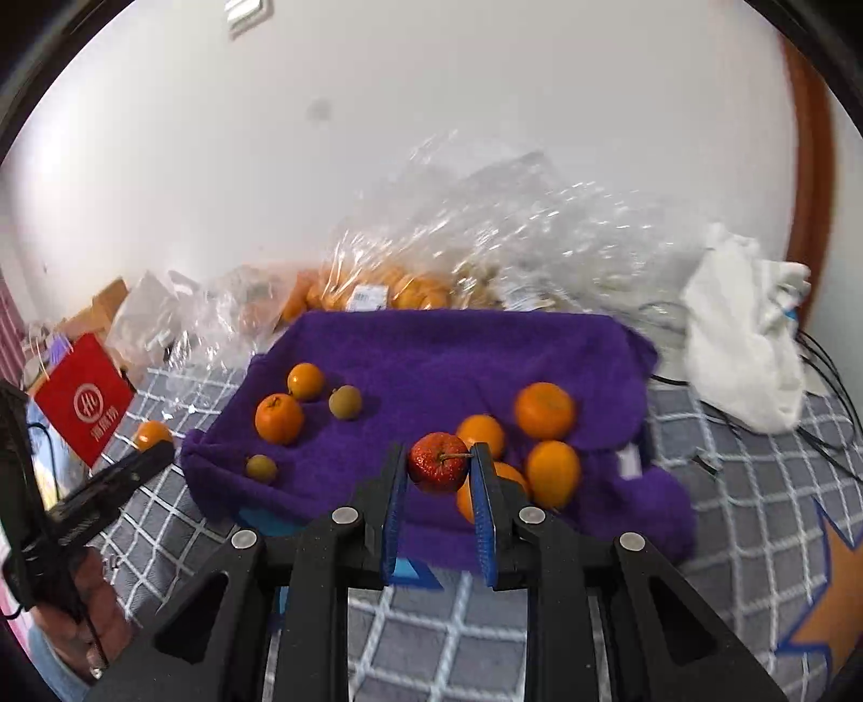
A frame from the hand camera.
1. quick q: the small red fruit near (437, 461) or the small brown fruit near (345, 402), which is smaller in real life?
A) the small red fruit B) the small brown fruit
A
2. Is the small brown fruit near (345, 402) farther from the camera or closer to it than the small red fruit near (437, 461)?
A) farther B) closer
A
